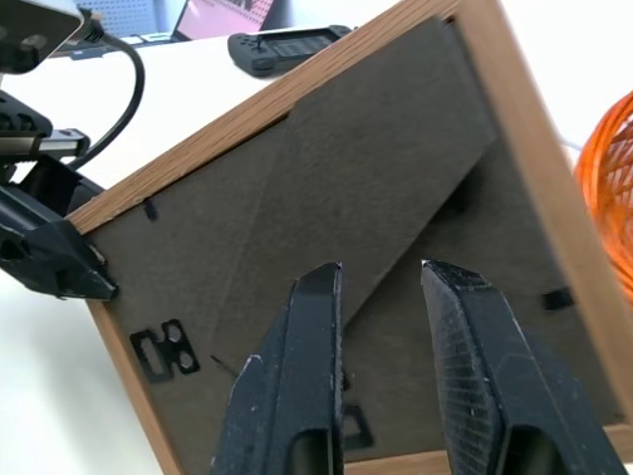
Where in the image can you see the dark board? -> [353, 156]
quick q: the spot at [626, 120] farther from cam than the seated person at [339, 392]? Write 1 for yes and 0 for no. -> I can't answer that: there isn't a seated person in the photo.
